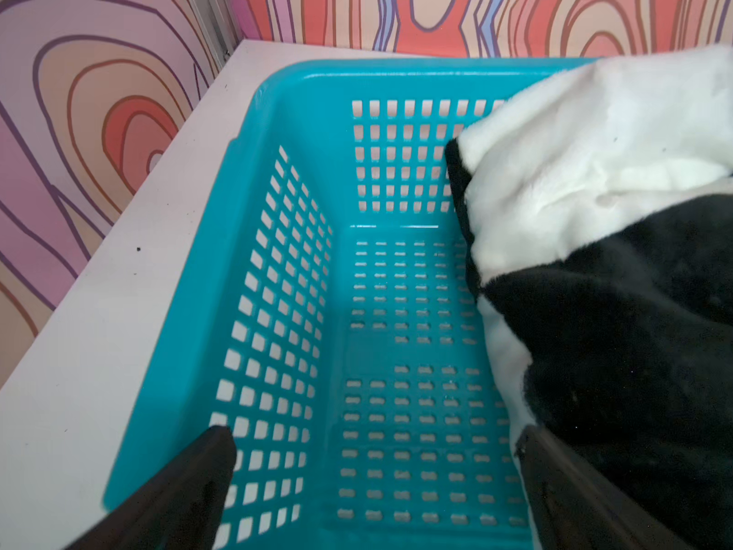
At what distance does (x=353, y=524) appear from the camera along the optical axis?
6.40 inches

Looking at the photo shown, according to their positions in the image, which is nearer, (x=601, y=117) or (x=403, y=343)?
(x=601, y=117)

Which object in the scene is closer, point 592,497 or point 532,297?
point 592,497

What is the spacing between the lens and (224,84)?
359 mm

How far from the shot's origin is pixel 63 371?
0.687 feet

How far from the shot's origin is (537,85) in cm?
16.8

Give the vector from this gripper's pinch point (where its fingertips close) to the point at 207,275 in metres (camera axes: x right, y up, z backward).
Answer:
(-0.061, 0.049, -0.020)

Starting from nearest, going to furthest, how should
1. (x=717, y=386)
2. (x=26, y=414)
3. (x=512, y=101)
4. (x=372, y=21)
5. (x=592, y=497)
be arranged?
(x=592, y=497) < (x=717, y=386) < (x=512, y=101) < (x=26, y=414) < (x=372, y=21)

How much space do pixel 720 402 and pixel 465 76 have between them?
0.172 metres

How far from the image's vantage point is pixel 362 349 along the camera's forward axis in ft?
0.670

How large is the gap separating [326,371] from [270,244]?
0.087m

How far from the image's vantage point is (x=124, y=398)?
0.653 feet

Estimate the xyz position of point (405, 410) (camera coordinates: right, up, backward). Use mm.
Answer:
(24, -76, -186)

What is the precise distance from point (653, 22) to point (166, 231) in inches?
21.15

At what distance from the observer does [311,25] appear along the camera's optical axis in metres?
0.386

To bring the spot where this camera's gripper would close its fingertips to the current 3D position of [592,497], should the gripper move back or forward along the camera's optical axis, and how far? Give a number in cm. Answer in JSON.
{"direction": "back", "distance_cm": 3.0}

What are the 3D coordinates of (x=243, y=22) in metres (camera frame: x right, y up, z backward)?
(-0.159, 0.306, -0.396)

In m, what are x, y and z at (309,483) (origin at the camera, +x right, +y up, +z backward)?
(-0.031, -0.104, -0.166)

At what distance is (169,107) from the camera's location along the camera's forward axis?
33.3cm

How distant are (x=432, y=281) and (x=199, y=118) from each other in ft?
0.986

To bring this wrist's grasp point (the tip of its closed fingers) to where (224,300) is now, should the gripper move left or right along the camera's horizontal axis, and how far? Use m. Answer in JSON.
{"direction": "left", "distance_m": 0.055}

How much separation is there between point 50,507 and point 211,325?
172mm

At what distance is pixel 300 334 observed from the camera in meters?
0.173

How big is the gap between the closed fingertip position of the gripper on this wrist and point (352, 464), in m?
0.095

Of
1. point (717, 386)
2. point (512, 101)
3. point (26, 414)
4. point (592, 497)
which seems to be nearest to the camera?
point (592, 497)

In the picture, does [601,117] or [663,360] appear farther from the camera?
[601,117]

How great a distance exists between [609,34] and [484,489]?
1.506 ft
